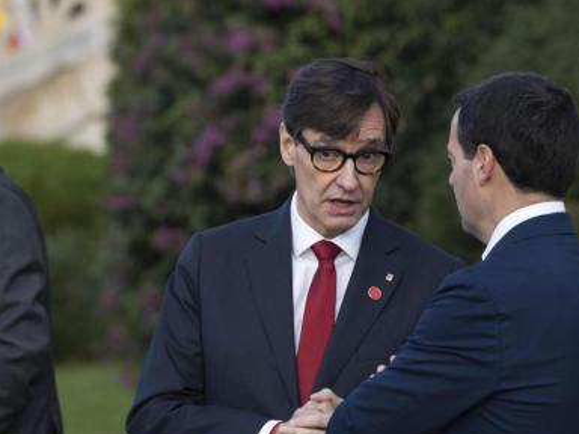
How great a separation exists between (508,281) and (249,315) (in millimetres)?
946

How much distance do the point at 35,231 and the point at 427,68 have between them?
1127cm

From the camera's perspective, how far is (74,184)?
2847cm

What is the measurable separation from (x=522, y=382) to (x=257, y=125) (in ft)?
45.3

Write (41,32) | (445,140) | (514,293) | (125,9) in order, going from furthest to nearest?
(41,32), (125,9), (445,140), (514,293)

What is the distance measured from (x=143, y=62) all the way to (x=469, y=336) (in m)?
14.9

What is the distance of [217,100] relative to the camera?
2024cm

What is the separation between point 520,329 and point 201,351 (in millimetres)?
1087

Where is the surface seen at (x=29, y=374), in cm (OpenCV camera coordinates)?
(-66, 40, 822)

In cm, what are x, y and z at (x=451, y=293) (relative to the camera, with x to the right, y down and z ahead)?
(33, 15, 651)

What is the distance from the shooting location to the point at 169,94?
21.2 meters

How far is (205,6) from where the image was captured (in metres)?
20.6

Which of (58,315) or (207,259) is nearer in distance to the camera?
(207,259)

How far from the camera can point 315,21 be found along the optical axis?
65.3ft

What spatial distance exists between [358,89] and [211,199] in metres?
13.8

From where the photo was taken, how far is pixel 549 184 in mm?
6622

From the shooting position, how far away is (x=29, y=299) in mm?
8285

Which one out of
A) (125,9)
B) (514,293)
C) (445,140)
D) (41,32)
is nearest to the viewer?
(514,293)

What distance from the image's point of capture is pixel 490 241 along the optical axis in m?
6.73

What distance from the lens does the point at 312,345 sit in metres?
7.28

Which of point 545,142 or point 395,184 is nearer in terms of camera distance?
point 545,142

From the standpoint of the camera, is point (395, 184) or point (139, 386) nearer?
point (139, 386)

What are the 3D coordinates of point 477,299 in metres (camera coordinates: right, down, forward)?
(0.37, 0.16, 6.42)
